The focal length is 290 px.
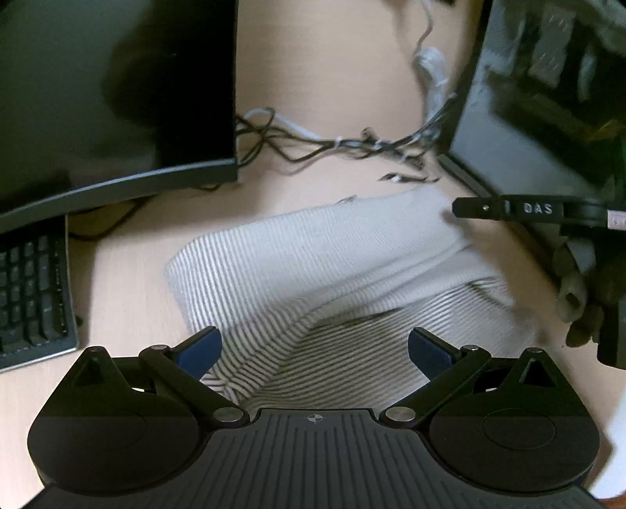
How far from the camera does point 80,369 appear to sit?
6.6 centimetres

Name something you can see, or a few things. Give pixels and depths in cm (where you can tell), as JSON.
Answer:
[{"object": "pale wooden desk", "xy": [129, 274], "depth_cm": 24.0}, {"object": "dark flat monitor", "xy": [117, 98], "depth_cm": 13.8}, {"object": "black computer keyboard", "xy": [33, 290]}, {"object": "white-and-dark striped knit garment", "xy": [313, 266]}, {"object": "dark upright panel", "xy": [508, 129], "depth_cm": 31.9}]

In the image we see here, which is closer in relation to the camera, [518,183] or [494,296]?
[494,296]

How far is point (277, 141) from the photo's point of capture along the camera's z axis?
400 mm

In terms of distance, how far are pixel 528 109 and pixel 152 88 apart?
43.6cm

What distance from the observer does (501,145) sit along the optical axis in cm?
33.8

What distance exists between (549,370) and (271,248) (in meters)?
0.219

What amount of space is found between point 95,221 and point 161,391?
306mm

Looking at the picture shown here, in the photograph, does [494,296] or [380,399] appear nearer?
[380,399]

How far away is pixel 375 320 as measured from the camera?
0.226m

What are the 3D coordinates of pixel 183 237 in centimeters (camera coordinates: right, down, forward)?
(-13.7, -2.2, 28.1)

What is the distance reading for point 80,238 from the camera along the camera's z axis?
255 millimetres

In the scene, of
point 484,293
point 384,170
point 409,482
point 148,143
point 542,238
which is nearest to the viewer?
point 409,482

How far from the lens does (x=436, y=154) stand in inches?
18.15

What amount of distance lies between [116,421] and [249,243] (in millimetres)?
206

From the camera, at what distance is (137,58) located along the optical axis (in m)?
0.127

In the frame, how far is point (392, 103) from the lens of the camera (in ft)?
1.397

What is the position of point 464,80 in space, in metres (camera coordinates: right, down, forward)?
(0.239, -0.285, 0.356)
